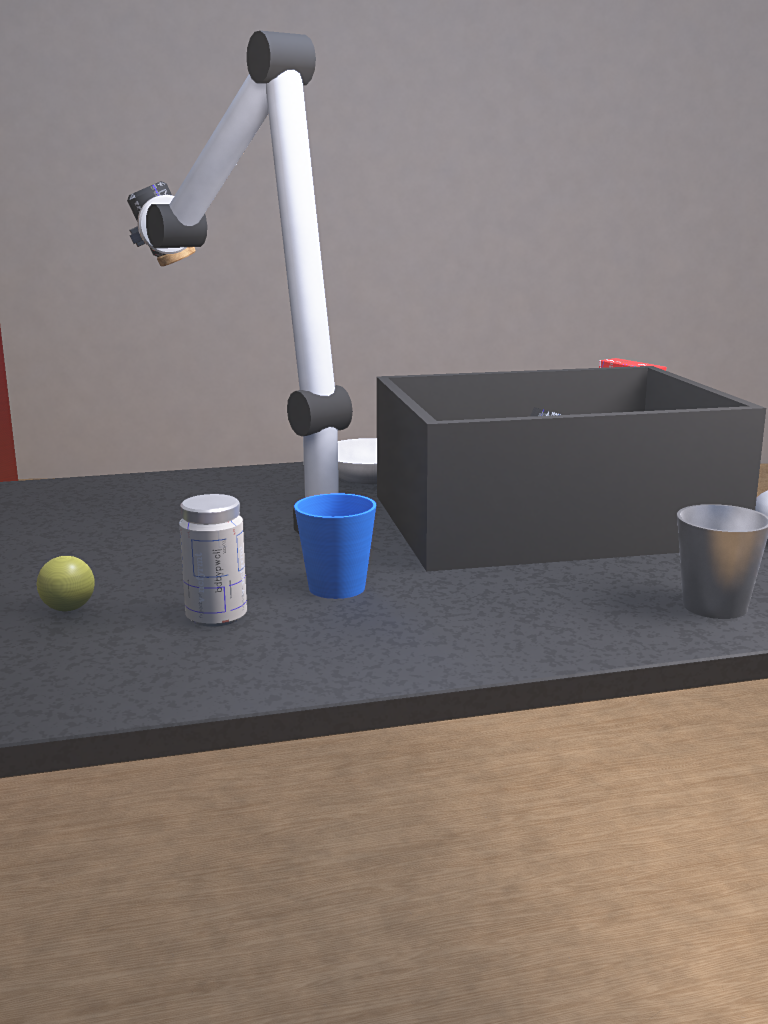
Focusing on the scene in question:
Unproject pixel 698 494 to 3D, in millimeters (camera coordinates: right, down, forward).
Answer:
(367, -20, 1200)

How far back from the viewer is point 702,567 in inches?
40.08

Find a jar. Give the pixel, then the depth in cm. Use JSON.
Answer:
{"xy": [213, 559], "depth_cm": 99.3}

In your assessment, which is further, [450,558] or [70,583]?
[450,558]

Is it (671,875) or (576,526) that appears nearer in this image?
(576,526)

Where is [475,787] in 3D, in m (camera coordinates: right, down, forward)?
(0.187, 0.563, 2.106)

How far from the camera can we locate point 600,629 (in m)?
1.009

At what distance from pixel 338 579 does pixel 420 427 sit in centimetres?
19.9

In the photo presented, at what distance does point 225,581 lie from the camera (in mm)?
1003

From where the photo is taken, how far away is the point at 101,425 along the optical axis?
4.308m

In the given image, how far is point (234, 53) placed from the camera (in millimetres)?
3912

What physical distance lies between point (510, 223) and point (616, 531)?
320.8 cm

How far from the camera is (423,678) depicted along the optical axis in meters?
0.910

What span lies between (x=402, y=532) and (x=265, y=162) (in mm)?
3125

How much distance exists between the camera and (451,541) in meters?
1.158

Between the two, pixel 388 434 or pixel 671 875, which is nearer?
pixel 388 434

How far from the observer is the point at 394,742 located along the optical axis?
2277 millimetres

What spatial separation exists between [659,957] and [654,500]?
2.820 feet

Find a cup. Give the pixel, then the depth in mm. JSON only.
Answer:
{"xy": [336, 542], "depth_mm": 1059}
